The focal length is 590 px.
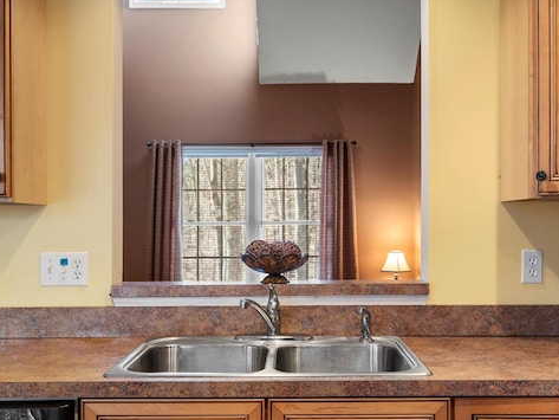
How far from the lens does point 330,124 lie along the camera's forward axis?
5.12 meters

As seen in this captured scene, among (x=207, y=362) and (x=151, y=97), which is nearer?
(x=207, y=362)

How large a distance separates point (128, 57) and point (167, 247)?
1.69 meters

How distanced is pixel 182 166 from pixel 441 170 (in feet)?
11.1

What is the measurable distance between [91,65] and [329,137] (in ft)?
10.8

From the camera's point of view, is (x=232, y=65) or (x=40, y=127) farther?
(x=232, y=65)

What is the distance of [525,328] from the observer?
1.99 meters

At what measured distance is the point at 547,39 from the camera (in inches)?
67.4

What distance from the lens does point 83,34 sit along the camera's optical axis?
1.99 m

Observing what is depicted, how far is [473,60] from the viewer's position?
79.7 inches

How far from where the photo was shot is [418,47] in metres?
4.71

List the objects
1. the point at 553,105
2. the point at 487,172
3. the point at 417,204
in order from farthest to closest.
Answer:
1. the point at 417,204
2. the point at 487,172
3. the point at 553,105

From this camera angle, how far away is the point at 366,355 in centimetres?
186

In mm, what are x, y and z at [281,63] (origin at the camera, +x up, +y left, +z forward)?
(1200, -18, 4870)

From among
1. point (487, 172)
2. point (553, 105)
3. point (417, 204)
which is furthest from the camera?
point (417, 204)

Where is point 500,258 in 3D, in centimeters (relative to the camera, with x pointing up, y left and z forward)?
(-16, -74, 201)

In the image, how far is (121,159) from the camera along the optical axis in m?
2.13

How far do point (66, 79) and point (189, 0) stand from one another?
345cm

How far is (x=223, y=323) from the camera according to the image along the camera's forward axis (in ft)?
6.46

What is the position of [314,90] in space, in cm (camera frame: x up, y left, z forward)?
(103, -30, 512)

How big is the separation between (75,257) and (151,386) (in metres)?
0.72

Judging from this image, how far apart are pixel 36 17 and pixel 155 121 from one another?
3.23 metres

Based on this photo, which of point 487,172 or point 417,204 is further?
point 417,204
